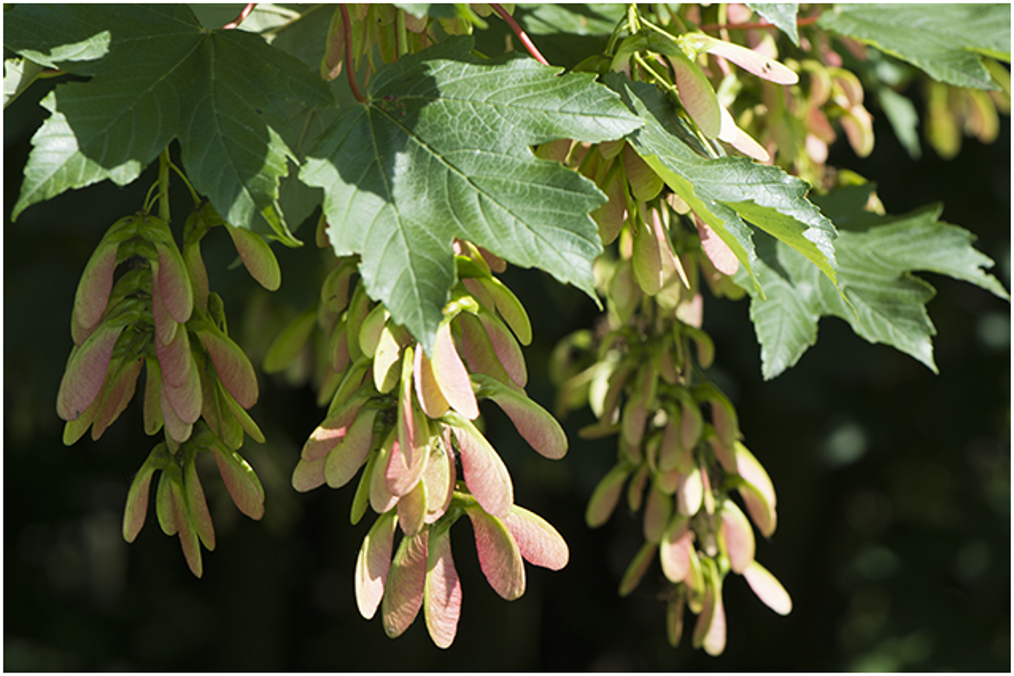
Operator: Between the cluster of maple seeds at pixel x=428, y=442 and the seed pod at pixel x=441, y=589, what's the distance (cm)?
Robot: About 3.7 centimeters.
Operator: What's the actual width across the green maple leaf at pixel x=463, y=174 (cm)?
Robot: About 7.8 centimeters.
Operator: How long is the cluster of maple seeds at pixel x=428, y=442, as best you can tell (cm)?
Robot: About 9.8 centimeters.
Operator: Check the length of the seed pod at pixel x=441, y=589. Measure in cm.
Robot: About 2.8 centimeters.
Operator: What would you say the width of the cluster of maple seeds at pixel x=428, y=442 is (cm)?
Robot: About 6.4 centimeters.
